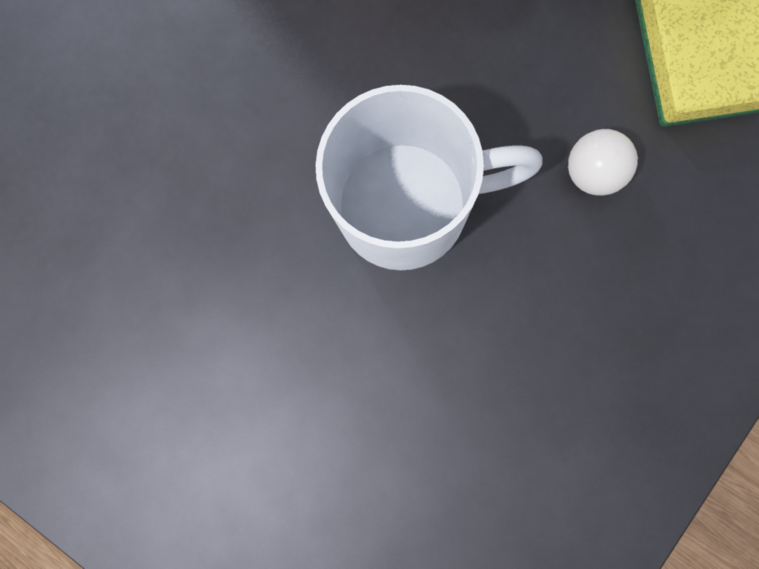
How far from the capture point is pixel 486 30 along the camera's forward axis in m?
0.371

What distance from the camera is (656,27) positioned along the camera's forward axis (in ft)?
1.133

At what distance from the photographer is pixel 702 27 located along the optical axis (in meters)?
0.339

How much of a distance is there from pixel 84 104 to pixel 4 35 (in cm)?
7.7

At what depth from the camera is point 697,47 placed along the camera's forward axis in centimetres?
33.8

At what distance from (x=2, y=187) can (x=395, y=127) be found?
10.29 inches

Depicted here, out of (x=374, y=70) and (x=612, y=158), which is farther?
(x=374, y=70)

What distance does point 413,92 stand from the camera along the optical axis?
28.5cm

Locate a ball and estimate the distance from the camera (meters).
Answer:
[602, 162], 0.322 meters

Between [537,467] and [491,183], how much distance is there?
0.170 meters

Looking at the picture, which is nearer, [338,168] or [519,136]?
[338,168]

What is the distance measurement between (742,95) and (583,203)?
10.5 centimetres

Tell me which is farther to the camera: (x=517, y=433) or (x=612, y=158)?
(x=517, y=433)

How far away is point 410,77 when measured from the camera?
0.371 meters

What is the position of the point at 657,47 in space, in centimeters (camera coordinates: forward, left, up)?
(34.7, -16.7, 14.3)

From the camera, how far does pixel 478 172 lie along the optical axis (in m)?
0.278

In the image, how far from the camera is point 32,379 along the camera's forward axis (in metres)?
0.363

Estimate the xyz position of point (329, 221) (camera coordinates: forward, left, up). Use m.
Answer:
(0.364, 0.032, 0.039)
